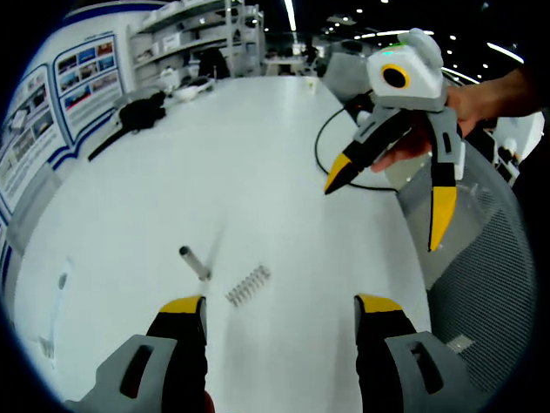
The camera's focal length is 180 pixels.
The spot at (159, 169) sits 33.8 cm from the camera.
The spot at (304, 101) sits 63.2 cm from the camera.
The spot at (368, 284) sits 17.6 cm from the camera.
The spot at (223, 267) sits 19.7 cm from the camera.
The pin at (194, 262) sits 15.7 cm from the camera.
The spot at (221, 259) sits 20.3 cm from the camera.
